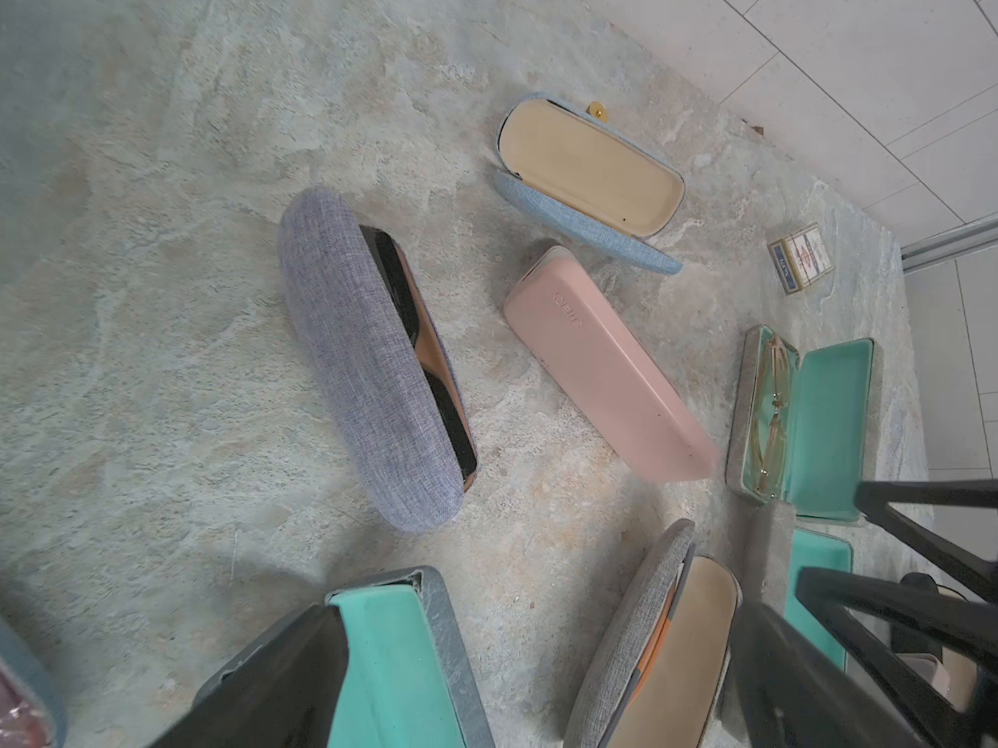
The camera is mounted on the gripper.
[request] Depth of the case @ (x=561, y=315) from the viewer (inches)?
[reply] 11.0 in.
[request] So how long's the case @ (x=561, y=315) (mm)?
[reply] 173 mm.
